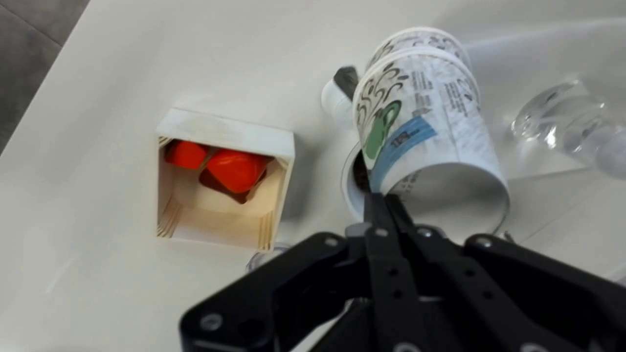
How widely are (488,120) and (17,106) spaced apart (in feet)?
4.505

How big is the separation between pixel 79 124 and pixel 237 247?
0.215 meters

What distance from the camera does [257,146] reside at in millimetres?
366

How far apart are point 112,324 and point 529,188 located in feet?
2.085

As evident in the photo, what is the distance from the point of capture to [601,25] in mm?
375

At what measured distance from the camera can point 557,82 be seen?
403mm

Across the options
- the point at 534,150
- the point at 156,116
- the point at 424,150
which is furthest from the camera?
the point at 534,150

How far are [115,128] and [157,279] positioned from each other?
0.232 metres

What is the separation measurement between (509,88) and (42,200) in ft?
1.831

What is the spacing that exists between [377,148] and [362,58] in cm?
21.8

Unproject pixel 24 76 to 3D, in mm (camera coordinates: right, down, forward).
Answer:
(-891, -312, 1101)

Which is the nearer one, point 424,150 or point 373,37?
point 424,150

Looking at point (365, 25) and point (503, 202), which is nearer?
point (503, 202)

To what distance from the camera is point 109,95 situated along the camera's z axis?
37.2 centimetres

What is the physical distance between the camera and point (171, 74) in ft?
1.201

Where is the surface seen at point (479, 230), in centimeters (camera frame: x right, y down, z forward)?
(8.4, 2.7, 18.5)

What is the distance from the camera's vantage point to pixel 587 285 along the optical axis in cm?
9.8

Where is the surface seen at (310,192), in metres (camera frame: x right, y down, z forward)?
(-0.006, 0.019, 0.455)

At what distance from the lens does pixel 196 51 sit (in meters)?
0.357

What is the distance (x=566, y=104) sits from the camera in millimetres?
385

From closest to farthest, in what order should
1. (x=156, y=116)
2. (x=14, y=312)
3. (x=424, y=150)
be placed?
(x=424, y=150)
(x=156, y=116)
(x=14, y=312)

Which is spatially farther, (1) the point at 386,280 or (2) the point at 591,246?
(2) the point at 591,246

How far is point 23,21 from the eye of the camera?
1.023 m
